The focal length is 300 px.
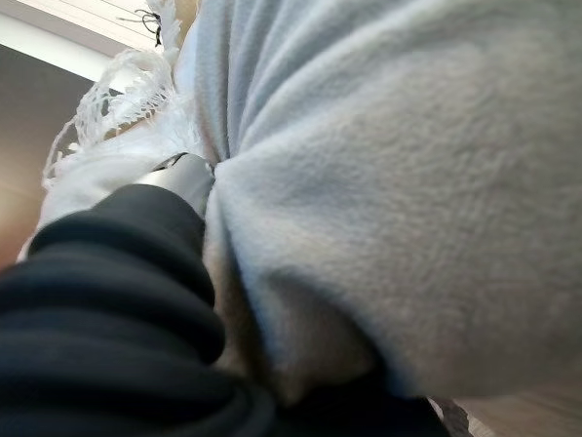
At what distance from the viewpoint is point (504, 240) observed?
0.188 feet

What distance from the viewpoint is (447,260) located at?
0.193ft

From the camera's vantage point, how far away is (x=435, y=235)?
0.059 meters

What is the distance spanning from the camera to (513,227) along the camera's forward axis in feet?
0.186

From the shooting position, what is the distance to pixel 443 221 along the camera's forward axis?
0.058 metres

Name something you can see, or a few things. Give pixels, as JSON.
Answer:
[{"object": "fleece", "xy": [415, 185]}]

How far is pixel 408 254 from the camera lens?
0.060m

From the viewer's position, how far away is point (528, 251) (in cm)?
5.7

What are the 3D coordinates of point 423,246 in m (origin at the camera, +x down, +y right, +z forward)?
(0.005, 0.024, 0.059)

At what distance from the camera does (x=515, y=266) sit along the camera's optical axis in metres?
0.058

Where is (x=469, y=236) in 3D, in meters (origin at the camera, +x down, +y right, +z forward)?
(0.003, 0.031, 0.058)
